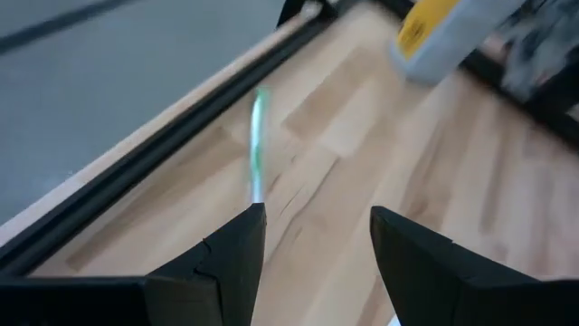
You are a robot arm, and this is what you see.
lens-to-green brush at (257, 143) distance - 29.9 cm.
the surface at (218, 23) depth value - 158.5 cm.
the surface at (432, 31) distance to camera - 39.4 cm.
